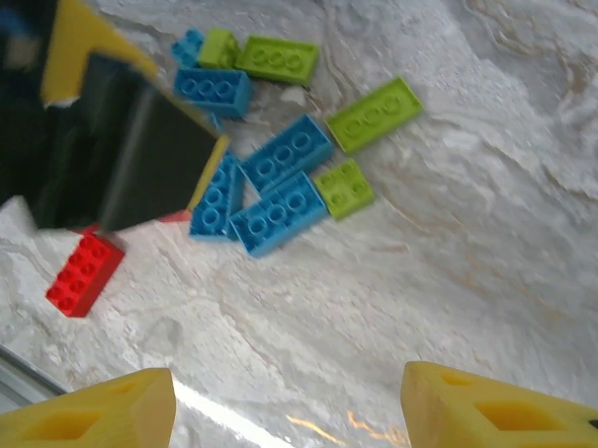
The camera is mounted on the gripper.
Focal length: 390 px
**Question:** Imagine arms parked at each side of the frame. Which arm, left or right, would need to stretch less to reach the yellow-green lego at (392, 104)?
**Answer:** Right

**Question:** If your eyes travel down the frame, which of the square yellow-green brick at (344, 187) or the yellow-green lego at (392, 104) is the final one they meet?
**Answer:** The square yellow-green brick

